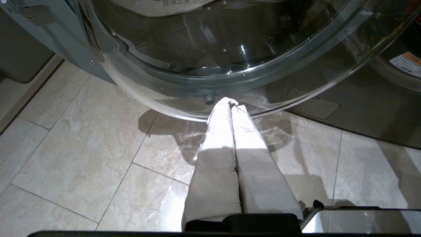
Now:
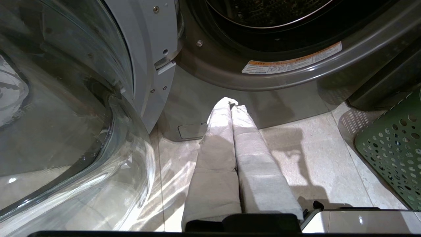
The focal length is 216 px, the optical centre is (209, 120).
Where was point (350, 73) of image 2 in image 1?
out of view
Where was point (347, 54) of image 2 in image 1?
out of view
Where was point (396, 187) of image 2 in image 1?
out of view
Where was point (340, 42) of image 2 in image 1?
out of view
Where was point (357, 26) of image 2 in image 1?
out of view
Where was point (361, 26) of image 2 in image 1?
out of view
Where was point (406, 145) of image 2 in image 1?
out of view
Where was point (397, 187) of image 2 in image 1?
out of view
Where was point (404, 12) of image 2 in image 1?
out of view
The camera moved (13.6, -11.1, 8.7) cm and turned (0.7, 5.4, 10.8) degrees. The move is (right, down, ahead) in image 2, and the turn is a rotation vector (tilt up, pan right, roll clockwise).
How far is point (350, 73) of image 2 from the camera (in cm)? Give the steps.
Same point in image 1: out of view, so can't triangulate
Estimated depth ≈ 57.6 cm
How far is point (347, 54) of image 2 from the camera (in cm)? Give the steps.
Same point in image 1: out of view, so can't triangulate
Estimated depth ≈ 51.2 cm
